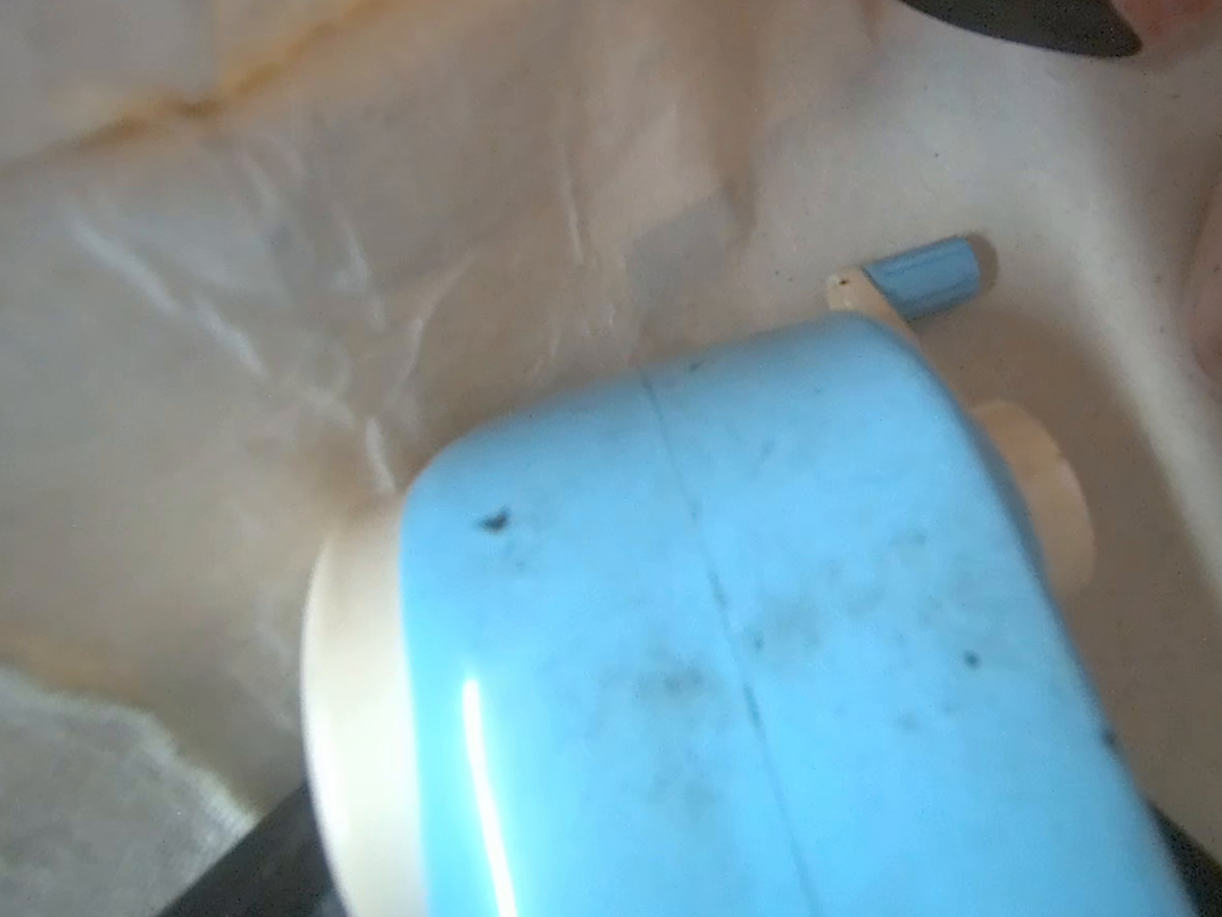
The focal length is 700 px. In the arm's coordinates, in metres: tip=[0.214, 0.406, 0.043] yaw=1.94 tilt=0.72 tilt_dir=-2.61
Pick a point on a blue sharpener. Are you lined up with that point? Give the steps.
Blue sharpener: at (776, 690)
Spot straight below the gripper: (707, 785)
Gap right in the image ≈ 0.012 m
Gap up in the image ≈ 0.018 m
Image right, in the arm's axes = (cos(yaw), sin(yaw)) = (cos(1.94), sin(1.94)) = (-0.361, 0.933)
Image up, in the arm's axes = (-sin(yaw), cos(yaw)) = (-0.933, -0.361)
Move = gap right · image right + gap up · image up = 0.012 · (-0.361, 0.933) + 0.018 · (-0.933, -0.361) = (-0.021, 0.005) m
New position = tip + move = (0.214, 0.406) + (-0.021, 0.005) = (0.193, 0.411) m
Distance to move = √((-0.021)² + 0.005²) = 0.022 m
Lined up (within 0.02 m)? 0.022 ≥ 0.02, so no
